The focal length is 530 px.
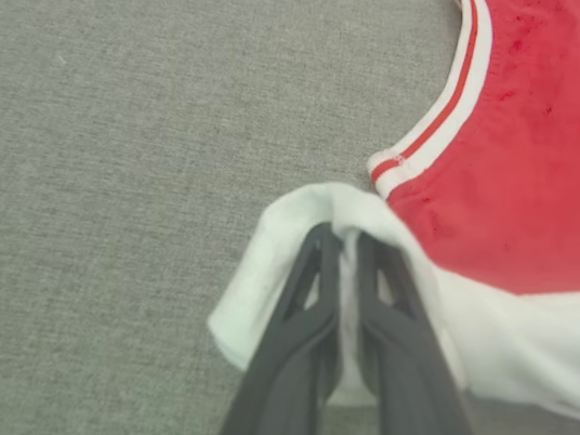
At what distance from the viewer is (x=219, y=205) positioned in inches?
7.31

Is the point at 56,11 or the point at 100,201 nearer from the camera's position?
the point at 100,201

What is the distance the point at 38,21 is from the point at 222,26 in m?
0.07

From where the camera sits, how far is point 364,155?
0.20 m

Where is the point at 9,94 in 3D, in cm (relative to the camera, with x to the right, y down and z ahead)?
(-10.2, -4.5, 20.9)

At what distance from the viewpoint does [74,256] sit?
171 mm

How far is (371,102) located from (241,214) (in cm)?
8.0

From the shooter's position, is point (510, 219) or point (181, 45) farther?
point (181, 45)

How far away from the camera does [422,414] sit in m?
0.07

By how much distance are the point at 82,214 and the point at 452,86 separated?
158mm

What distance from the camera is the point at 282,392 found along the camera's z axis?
0.227 feet

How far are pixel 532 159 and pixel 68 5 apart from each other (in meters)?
0.21

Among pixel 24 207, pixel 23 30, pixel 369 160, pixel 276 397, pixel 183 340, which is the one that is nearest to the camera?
pixel 276 397

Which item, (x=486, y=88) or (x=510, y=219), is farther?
(x=486, y=88)

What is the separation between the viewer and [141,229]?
17.8 cm

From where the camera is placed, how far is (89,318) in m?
0.16

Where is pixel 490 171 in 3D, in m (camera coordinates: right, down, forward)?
(0.080, -0.019, 0.203)

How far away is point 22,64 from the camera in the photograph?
220mm

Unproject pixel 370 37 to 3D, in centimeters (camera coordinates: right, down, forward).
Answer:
(3.9, -8.7, 25.2)

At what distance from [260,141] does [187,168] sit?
1.13 inches

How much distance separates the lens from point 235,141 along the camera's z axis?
0.666 feet

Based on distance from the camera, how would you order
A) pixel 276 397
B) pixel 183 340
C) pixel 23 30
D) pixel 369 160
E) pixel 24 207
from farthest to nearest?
1. pixel 23 30
2. pixel 369 160
3. pixel 24 207
4. pixel 183 340
5. pixel 276 397

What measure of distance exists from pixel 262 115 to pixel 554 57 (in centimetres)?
15.1
